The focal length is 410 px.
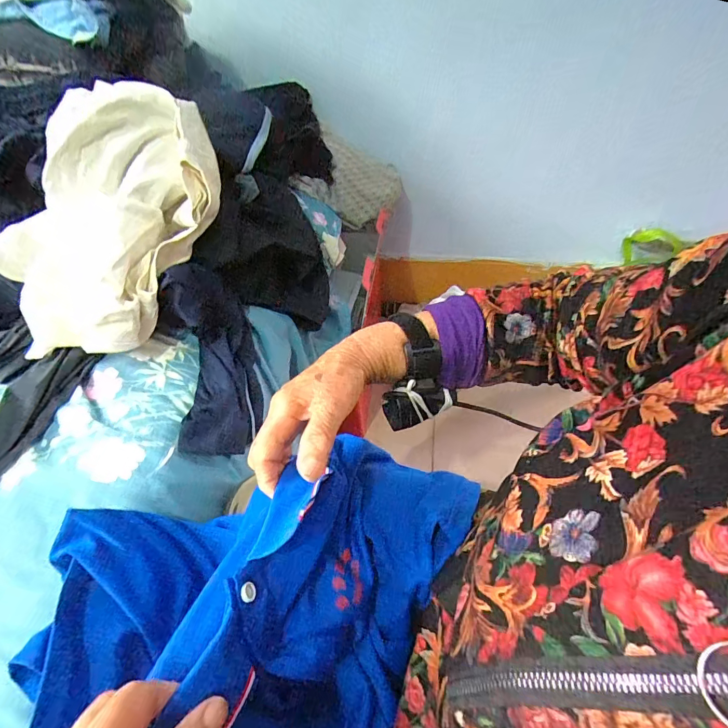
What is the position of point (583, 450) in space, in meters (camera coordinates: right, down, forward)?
(0.128, 0.051, 0.238)

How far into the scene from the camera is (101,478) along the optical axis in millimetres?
400

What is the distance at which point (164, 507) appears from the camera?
1.312 ft

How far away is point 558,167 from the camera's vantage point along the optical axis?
31.96 inches

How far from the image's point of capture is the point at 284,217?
651mm

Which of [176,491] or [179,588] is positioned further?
[176,491]

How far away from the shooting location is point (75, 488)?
0.40m

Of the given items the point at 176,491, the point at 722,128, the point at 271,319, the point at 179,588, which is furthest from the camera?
the point at 722,128

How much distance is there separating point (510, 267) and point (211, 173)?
2.901ft

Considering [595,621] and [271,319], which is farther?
[271,319]

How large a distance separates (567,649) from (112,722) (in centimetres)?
20.6

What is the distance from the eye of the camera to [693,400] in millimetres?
192

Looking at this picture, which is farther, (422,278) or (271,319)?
(422,278)

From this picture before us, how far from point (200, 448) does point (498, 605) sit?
1.130ft

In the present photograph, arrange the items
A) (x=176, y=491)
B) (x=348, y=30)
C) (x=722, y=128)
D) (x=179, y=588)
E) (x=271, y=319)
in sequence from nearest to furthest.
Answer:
(x=179, y=588), (x=176, y=491), (x=348, y=30), (x=271, y=319), (x=722, y=128)

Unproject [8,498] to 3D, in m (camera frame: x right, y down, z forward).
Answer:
(-0.350, 0.132, 0.392)

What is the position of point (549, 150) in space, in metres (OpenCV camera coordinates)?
(0.335, -0.387, 0.742)

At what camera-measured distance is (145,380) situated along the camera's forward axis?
476 mm

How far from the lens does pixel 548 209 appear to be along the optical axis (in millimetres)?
940

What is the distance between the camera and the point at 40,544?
1.201ft

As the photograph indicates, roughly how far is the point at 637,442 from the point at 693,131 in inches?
37.23

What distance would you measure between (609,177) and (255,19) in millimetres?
751

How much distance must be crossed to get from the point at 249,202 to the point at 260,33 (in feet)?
0.88
